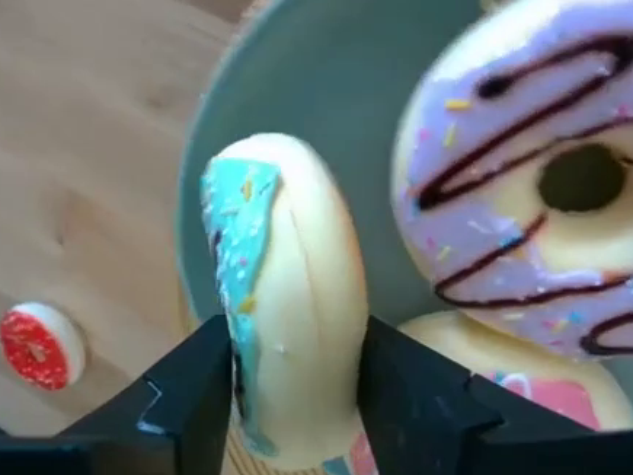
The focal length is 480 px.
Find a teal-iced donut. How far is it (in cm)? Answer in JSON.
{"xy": [280, 277], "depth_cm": 8.9}
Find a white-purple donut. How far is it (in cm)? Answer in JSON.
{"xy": [579, 174], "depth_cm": 10.6}
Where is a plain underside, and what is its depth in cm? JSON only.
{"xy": [338, 305], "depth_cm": 9.0}
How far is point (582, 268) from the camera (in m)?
0.103
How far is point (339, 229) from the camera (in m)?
0.092
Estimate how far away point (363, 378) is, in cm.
9.6
